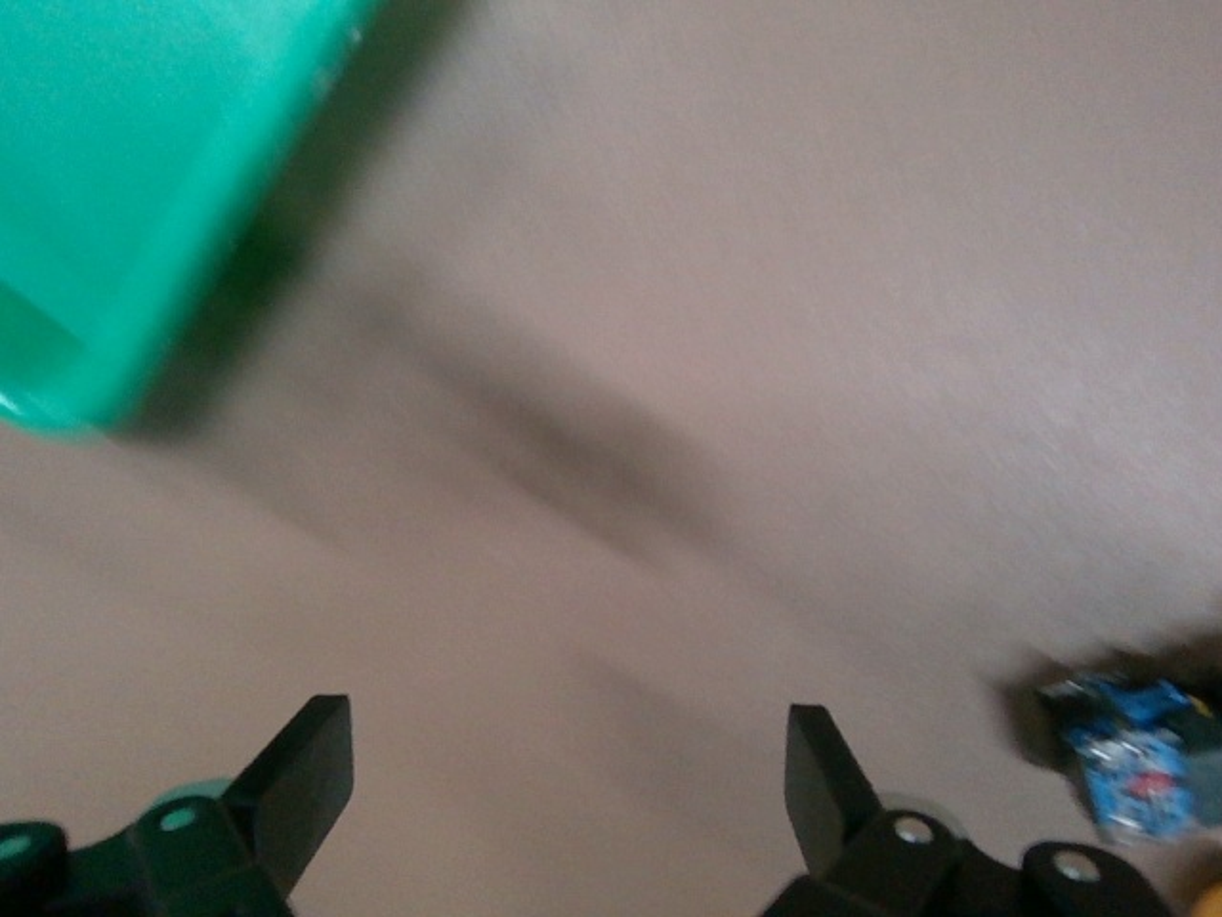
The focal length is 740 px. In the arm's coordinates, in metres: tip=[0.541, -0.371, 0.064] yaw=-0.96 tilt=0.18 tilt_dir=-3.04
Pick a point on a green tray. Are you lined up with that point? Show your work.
Green tray: at (155, 115)
Where the gripper would land: (603, 613)
Gap right in the picture ≈ -0.118 m
Gap up in the picture ≈ 0.146 m
Picture right, in the arm's axes = (cos(yaw), sin(yaw)) = (cos(-0.96), sin(-0.96)) = (0.574, -0.819)
Picture up, in the arm's axes = (-sin(yaw), cos(yaw)) = (0.819, 0.574)
Move = gap right × picture right + gap up × picture up = -0.118 × (0.574, -0.819) + 0.146 × (0.819, 0.574) = (0.052, 0.180) m
Goal = tip + move = (0.541, -0.371) + (0.052, 0.180) = (0.593, -0.191) m
Distance to move = √(0.052² + 0.180²) = 0.187 m
Lined up (within 0.02 m)? 0.187 ≥ 0.02, so no
